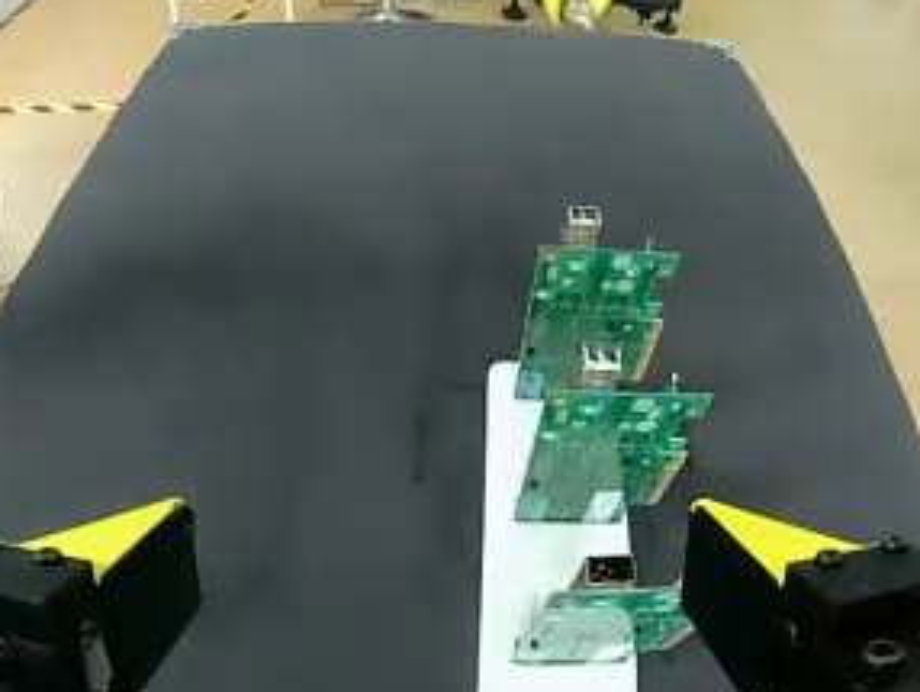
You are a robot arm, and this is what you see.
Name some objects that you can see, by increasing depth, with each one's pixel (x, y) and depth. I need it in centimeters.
green circuit board: [593, 626], 22.9 cm
green circuit board: [599, 455], 28.1 cm
green circuit board: [580, 297], 31.8 cm

